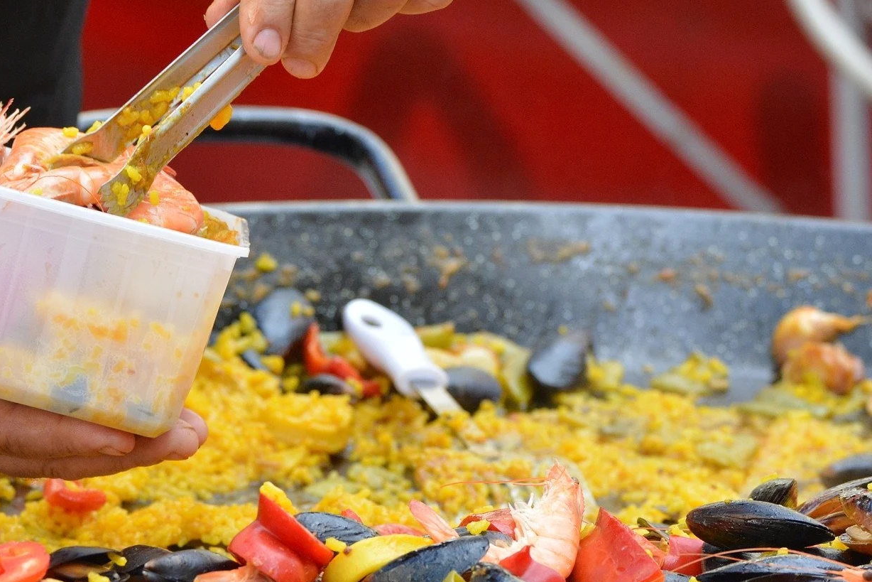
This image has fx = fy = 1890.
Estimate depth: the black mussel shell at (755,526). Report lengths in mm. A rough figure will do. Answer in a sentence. The black mussel shell at (755,526) sits about 852 millimetres away.
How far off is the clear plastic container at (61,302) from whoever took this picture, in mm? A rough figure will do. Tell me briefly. About 816 millimetres from the camera.
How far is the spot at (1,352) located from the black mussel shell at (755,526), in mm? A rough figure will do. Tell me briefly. Somewhere around 347 millimetres.
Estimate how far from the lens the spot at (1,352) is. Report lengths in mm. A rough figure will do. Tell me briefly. 823 millimetres, roughly.
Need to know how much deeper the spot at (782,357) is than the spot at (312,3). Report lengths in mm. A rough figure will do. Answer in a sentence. It's 422 millimetres deeper.
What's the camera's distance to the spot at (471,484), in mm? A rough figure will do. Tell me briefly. Around 1035 millimetres.
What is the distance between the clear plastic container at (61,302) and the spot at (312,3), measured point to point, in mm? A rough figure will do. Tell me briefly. About 174 millimetres apart.
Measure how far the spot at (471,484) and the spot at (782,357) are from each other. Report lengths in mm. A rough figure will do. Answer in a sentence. I get 337 millimetres.
